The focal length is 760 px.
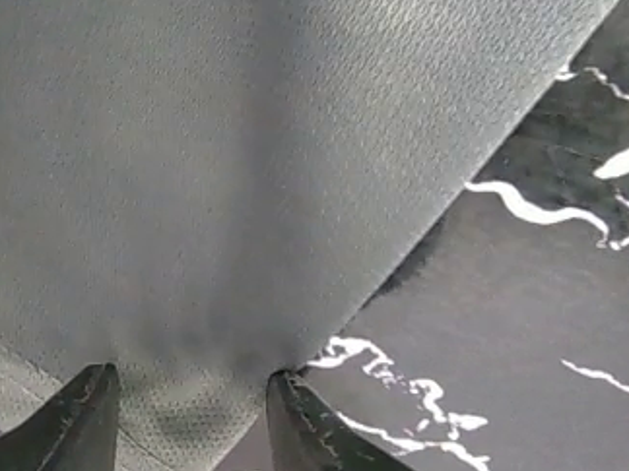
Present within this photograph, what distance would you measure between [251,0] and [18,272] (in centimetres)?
6.7

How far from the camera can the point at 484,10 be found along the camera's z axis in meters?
0.100

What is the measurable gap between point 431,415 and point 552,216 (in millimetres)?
51

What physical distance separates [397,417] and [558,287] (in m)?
0.043

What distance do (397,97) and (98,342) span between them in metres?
0.074

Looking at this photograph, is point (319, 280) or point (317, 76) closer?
point (317, 76)

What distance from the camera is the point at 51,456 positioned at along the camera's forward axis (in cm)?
9.0

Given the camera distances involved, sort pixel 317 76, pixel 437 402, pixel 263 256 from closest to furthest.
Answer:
pixel 317 76
pixel 263 256
pixel 437 402

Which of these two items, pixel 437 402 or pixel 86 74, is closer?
pixel 86 74

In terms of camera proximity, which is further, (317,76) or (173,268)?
(173,268)

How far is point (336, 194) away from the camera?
11.8 cm

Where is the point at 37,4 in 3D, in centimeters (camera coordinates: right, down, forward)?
(-3.9, -3.3, 10.5)

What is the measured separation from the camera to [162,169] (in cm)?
12.0

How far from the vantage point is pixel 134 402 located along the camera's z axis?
5.81 inches

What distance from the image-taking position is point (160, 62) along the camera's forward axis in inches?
4.32

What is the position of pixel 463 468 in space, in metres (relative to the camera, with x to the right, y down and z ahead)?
(0.031, 0.050, 0.163)

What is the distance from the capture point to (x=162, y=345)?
14.1 cm

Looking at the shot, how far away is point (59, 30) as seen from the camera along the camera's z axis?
107 mm

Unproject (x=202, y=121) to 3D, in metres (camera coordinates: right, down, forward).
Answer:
(-0.017, -0.017, 0.115)

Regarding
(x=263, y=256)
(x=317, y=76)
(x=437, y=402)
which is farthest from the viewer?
(x=437, y=402)

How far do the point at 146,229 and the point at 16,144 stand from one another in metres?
0.025

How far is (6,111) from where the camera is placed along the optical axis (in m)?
0.115

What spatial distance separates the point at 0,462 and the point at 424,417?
3.56 inches
